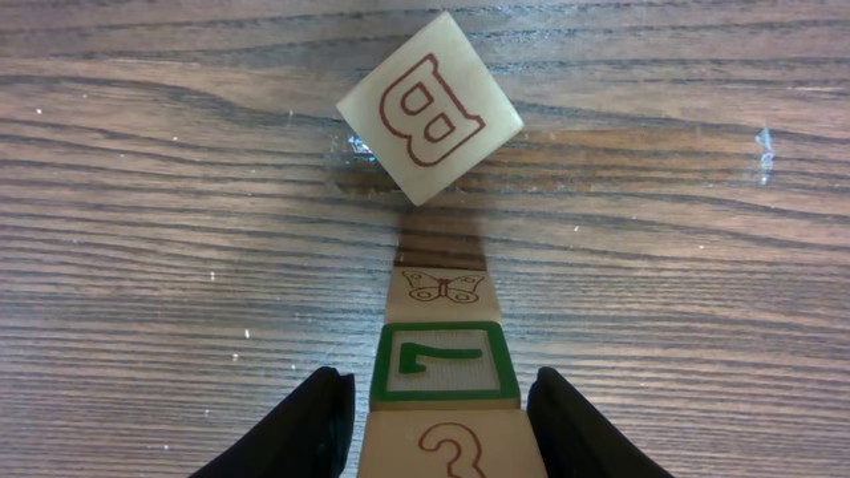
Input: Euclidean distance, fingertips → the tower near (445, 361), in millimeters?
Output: 10 mm
